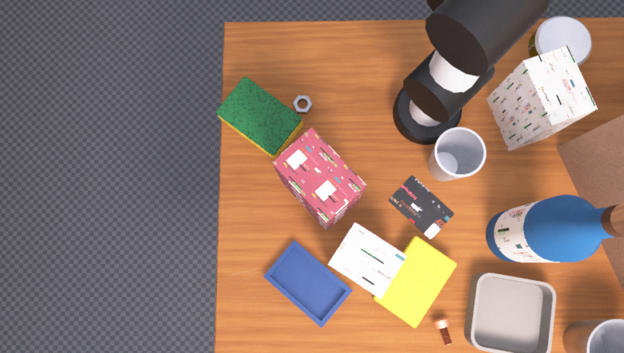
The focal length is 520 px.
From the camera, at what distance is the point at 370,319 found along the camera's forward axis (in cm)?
75.7

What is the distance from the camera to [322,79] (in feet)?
2.68

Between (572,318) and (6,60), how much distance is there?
162.1cm

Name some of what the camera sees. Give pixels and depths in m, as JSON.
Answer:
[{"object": "box", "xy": [367, 259], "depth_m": 0.656}, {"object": "sponge", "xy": [260, 118], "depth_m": 0.770}, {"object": "cup", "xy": [457, 154], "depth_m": 0.775}]

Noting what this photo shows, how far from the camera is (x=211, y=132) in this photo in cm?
150.8

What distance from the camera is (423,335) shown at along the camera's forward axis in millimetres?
751

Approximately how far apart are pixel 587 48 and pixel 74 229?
4.365ft

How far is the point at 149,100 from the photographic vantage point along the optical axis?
1.53 metres

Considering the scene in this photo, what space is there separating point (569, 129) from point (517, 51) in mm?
145

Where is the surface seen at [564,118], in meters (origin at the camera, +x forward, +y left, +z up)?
(0.639, -0.310, 0.071)

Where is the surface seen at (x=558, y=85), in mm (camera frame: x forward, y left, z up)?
(646, -305, 113)

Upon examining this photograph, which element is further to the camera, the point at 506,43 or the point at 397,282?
the point at 397,282

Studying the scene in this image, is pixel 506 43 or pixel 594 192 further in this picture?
pixel 594 192

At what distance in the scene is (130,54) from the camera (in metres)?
1.55

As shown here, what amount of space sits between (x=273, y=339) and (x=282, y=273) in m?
0.10

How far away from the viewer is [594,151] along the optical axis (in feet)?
2.29

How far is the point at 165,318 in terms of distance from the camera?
4.680 feet

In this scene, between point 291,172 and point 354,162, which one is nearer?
point 291,172
